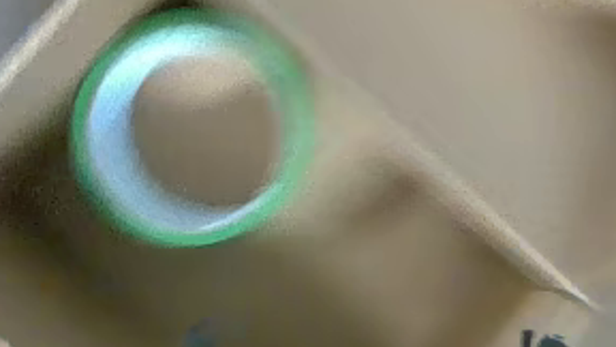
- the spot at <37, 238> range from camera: 34 cm
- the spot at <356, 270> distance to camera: 34 cm
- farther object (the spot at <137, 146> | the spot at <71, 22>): the spot at <137, 146>
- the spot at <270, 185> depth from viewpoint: 33 cm
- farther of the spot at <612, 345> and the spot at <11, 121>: the spot at <612, 345>
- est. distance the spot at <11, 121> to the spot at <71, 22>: 5 cm
